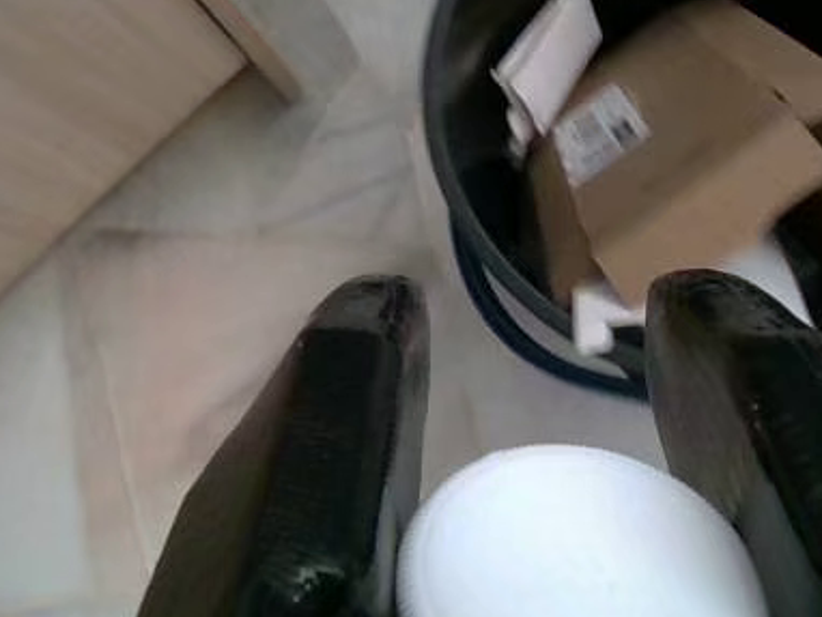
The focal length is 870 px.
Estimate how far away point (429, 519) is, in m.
0.067
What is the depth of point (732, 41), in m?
0.467
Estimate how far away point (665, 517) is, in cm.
6.9
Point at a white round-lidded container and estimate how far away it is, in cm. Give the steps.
Pixel: (586, 594)
Edges: (399, 600), (764, 600)
Apparent size = 764 − 399 = 365 px
Actual size ≈ 2.7 cm
Distance = focal length × actual size ÷ apparent size = 870 × 2.7 ÷ 365 = 6.4 cm
